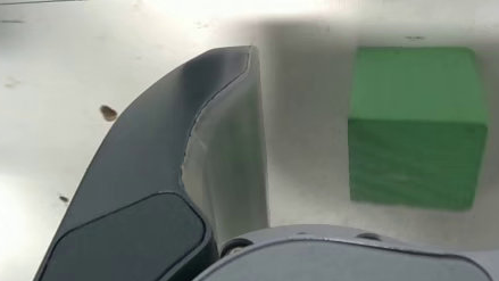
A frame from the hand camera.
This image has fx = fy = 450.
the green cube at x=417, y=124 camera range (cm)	13
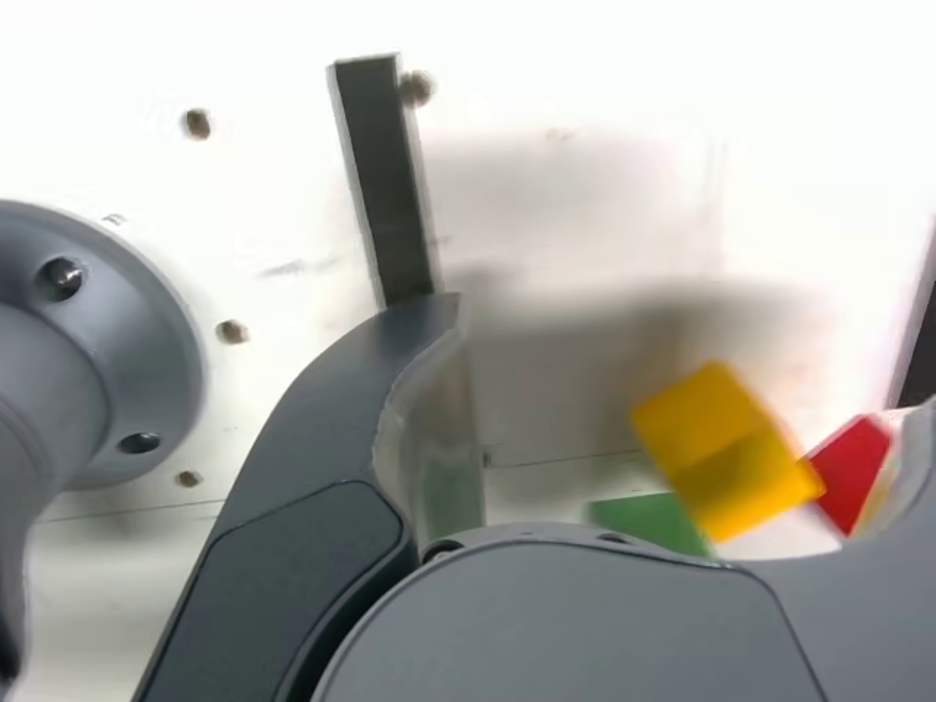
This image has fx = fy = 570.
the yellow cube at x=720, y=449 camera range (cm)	19
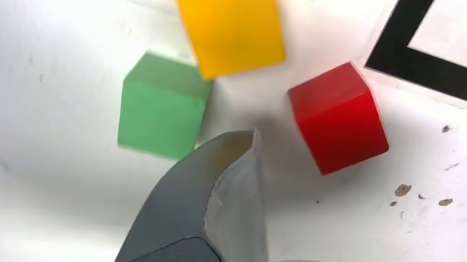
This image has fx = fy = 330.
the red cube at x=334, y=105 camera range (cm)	16
